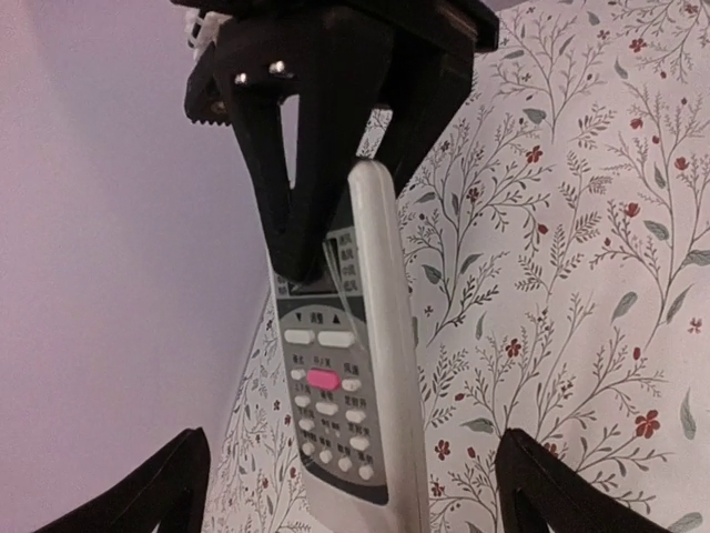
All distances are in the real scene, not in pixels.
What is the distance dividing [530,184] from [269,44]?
0.29 m

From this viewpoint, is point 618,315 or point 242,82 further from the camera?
point 618,315

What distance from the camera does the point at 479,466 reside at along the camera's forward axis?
0.26 metres

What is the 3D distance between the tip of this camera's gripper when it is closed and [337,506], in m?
0.04

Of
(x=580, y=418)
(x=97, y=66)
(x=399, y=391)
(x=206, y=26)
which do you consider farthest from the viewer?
(x=97, y=66)

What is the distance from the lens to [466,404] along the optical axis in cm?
28.9

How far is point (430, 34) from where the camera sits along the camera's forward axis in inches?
3.52

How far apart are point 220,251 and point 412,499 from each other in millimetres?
604

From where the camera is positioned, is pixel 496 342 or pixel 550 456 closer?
pixel 550 456

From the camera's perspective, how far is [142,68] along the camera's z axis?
537 mm

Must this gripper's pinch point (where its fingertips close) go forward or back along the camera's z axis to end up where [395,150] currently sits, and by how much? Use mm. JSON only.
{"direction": "forward", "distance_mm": 22}

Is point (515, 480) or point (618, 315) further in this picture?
point (618, 315)

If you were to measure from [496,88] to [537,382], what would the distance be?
1.058 ft

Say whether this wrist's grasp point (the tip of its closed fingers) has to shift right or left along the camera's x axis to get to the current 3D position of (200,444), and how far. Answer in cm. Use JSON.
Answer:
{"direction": "left", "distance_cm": 4.2}

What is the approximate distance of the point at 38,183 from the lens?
0.45 m

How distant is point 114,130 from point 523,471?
2.225ft

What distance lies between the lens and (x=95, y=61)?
0.49 meters

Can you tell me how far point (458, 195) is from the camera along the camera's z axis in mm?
382

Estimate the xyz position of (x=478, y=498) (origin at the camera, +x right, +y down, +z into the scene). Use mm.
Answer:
(99, 185, 244)

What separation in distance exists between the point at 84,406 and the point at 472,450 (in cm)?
59.9

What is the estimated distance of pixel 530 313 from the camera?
27.4cm

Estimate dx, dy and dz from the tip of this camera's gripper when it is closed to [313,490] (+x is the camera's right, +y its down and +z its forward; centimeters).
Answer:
(-1.5, 3.4, 3.1)

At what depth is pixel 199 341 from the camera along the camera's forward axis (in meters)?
0.62

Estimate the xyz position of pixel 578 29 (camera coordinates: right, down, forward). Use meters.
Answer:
(0.249, -0.253, 0.310)

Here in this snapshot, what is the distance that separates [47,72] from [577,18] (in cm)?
77.6

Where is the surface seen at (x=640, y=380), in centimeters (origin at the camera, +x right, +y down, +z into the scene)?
(18.8, 7.8, 18.8)

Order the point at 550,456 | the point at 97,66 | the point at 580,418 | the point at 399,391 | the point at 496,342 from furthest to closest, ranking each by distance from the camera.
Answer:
the point at 97,66, the point at 496,342, the point at 580,418, the point at 399,391, the point at 550,456
